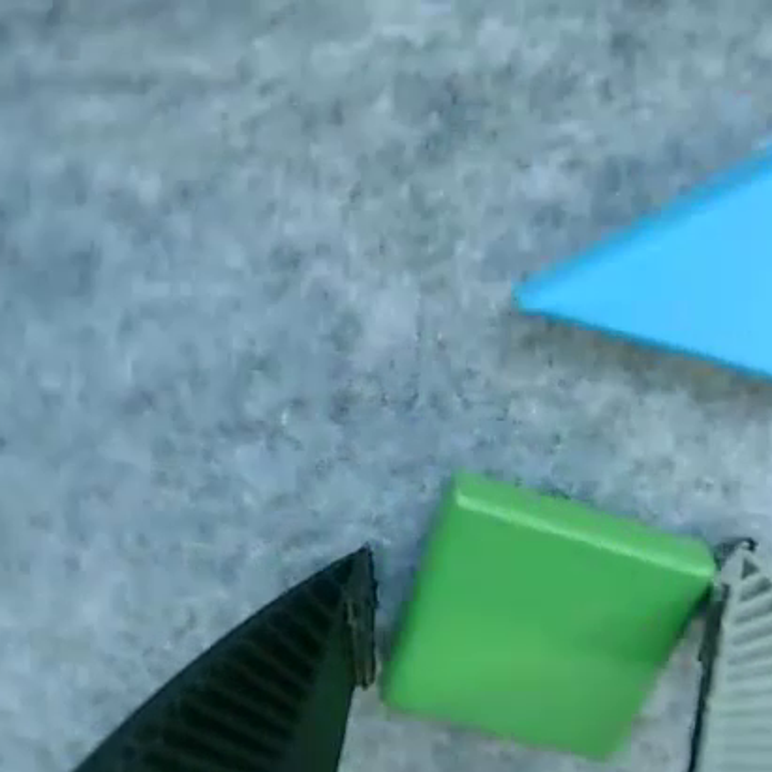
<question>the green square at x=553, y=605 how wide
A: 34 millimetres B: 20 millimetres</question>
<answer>A</answer>
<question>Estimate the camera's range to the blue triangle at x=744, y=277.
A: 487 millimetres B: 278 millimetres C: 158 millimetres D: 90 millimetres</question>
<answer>D</answer>
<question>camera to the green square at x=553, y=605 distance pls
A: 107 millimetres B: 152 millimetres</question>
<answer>A</answer>
